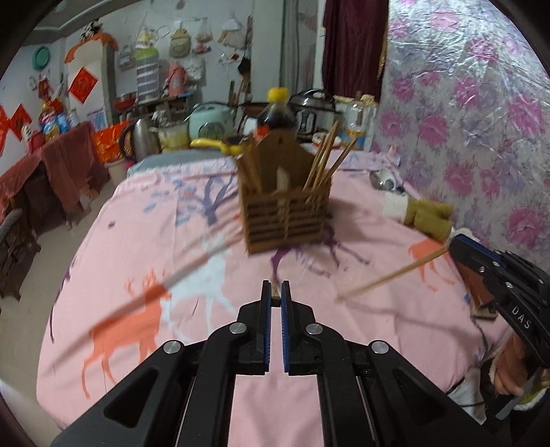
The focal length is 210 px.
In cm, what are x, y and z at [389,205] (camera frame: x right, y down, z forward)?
(27.3, -6.8, 45.3)

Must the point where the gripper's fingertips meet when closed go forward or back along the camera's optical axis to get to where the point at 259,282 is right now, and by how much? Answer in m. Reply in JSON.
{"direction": "forward", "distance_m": 0.198}

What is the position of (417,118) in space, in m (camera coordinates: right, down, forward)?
(0.486, -0.397, 0.526)

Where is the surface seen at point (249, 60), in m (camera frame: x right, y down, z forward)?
(-0.292, -1.898, 1.718)

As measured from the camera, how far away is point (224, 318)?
27.7cm

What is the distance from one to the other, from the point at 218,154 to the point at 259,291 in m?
0.621

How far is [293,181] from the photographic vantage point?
370 mm

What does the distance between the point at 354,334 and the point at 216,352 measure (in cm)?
25.7

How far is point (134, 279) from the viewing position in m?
0.309

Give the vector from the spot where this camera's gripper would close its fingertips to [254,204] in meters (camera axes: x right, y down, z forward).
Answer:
(-0.032, -0.080, 0.187)

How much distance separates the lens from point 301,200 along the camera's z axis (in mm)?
338

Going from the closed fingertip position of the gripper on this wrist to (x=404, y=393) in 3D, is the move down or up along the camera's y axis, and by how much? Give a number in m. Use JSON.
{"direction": "down", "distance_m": 0.020}

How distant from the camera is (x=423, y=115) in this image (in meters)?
0.494

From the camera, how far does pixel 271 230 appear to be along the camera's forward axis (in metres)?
0.356

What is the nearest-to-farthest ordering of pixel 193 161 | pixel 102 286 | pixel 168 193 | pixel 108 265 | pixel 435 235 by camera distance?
1. pixel 102 286
2. pixel 108 265
3. pixel 435 235
4. pixel 168 193
5. pixel 193 161

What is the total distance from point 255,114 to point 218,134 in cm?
19.3

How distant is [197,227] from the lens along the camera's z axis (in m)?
0.418

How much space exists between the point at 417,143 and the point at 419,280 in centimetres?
52.3

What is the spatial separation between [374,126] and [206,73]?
204.1cm

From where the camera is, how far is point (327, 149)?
0.312 metres

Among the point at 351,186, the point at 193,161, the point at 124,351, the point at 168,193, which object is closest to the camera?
the point at 124,351

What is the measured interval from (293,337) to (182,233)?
0.387m

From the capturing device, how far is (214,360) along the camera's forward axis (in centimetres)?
6.0

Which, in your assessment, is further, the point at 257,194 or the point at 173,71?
the point at 173,71

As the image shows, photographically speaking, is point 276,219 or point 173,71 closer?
point 276,219

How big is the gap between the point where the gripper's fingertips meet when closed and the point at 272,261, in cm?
23.2
